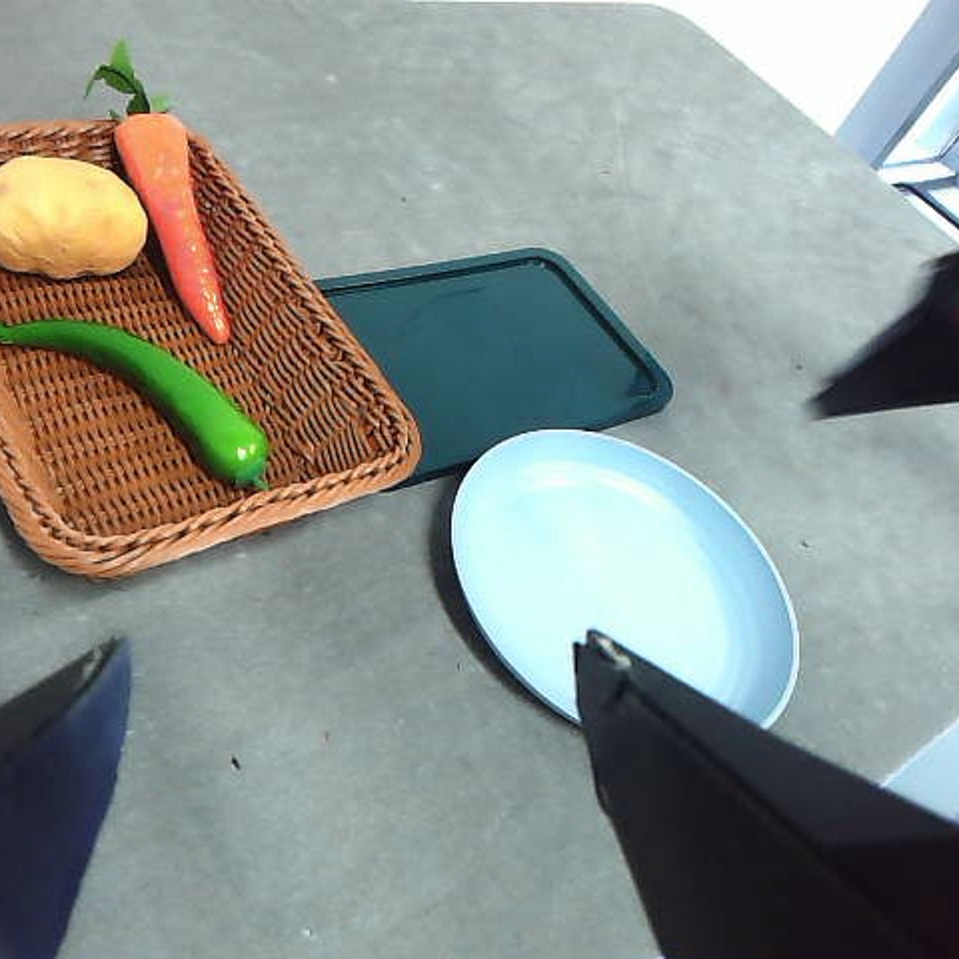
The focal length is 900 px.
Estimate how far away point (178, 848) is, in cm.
35.5
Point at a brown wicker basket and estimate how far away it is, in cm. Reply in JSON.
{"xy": [104, 490], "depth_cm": 42.9}
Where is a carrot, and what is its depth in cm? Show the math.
Pixel: (152, 144)
Opposite edges: (111, 56), (223, 303)
Span in the image = sqrt((223 - 111)^2 + (303 - 56)^2) = 271 px
Real span ≈ 15.0 cm
Depth = focal length * real span / span in the image = 900 * 15.0 / 271 = 49.8 cm
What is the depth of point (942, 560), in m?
0.599
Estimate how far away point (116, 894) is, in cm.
33.9
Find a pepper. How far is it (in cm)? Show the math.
Pixel: (228, 444)
Opposite edges: (38, 320), (267, 460)
Span in the image = sqrt((267 - 38)^2 + (460 - 320)^2) = 268 px
Real span ≈ 14.1 cm
Depth = focal length * real span / span in the image = 900 * 14.1 / 268 = 47.4 cm
